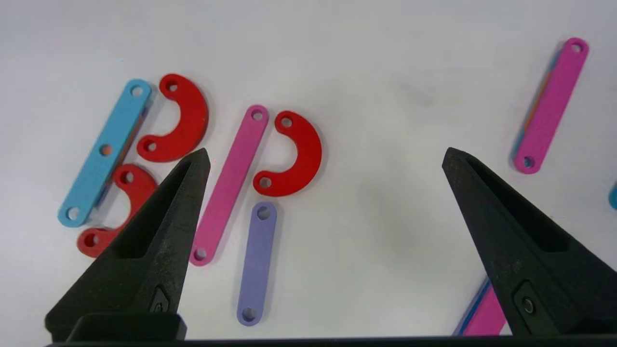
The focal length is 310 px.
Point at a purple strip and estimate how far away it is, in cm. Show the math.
Location: (256, 263)
Opposite edges: (247, 326), (266, 201)
Span in the image = √((266 − 247)² + (326 − 201)²) = 126 px
Physical span ≈ 8.8 cm
Depth = focal length × physical span / span in the image = 310 × 8.8 / 126 = 21.7 cm
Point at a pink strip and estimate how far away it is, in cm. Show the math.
Location: (232, 185)
Opposite edges: (195, 265), (261, 105)
Span in the image = √((261 − 195)² + (265 − 105)²) = 173 px
Physical span ≈ 12.9 cm
Depth = focal length × physical span / span in the image = 310 × 12.9 / 173 = 23.1 cm
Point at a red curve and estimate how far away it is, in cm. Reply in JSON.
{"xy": [309, 155], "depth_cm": 24.2}
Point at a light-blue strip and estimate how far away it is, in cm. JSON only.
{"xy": [104, 154], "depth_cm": 23.2}
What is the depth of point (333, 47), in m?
0.266
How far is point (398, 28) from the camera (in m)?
0.271
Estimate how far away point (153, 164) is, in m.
0.240
